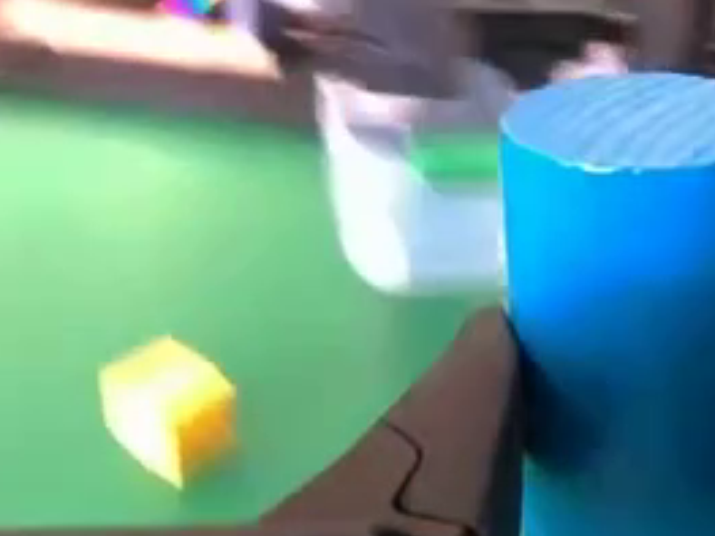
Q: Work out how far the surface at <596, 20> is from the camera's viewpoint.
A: Approximately 0.290 metres
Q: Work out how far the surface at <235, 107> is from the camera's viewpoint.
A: Approximately 0.636 metres
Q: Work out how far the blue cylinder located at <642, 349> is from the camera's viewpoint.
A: Approximately 0.082 metres
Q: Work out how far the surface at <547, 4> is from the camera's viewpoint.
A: Approximately 0.285 metres
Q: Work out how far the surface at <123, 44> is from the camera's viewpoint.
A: Approximately 0.725 metres
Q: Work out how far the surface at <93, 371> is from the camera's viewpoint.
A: Approximately 0.413 metres
